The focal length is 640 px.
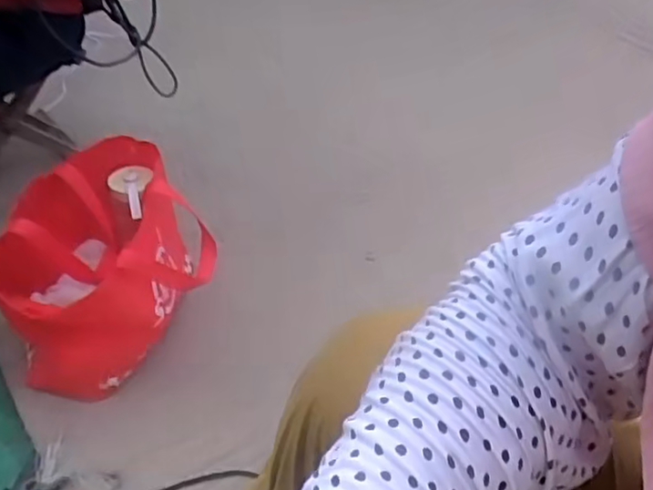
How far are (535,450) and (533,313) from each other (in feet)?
0.21

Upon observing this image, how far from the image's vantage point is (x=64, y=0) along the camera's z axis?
1135 mm

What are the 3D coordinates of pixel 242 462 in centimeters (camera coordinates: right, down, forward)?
(-10.5, 28.0, 84.4)

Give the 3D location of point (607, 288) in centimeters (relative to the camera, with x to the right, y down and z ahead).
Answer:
(12.4, 1.9, 27.1)

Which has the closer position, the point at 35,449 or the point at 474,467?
the point at 474,467

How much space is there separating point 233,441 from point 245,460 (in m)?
0.03

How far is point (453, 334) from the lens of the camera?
309 mm

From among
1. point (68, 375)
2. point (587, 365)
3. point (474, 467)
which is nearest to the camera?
point (474, 467)

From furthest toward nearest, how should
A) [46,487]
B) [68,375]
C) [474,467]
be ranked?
[68,375]
[46,487]
[474,467]

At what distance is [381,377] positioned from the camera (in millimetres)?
315

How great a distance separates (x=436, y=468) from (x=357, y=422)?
45mm

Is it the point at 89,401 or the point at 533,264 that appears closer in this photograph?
the point at 533,264

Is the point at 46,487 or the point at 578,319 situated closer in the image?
the point at 578,319

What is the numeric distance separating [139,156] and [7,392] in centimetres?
38.4

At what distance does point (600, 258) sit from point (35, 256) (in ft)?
2.63

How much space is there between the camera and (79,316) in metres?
0.85

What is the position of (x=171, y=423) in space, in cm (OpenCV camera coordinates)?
(-19.8, 23.2, 86.3)

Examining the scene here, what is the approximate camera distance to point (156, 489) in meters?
0.82

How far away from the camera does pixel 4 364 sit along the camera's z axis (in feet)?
3.21

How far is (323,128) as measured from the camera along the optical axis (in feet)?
3.98

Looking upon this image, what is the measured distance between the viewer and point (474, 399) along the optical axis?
28.7cm

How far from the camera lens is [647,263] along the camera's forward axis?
25.8 cm

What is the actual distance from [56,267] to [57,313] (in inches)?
4.51
